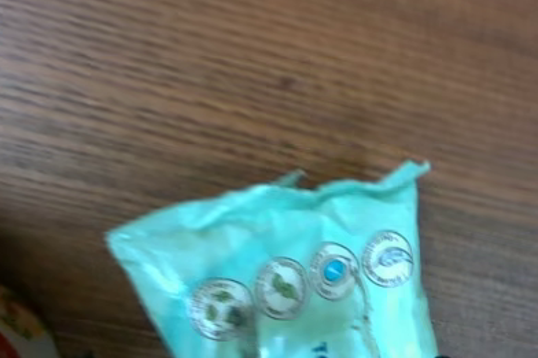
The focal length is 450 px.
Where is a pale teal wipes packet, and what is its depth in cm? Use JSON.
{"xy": [273, 268], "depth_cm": 10.6}
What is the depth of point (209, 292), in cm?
10.3
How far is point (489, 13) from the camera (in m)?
0.14
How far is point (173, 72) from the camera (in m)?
0.13
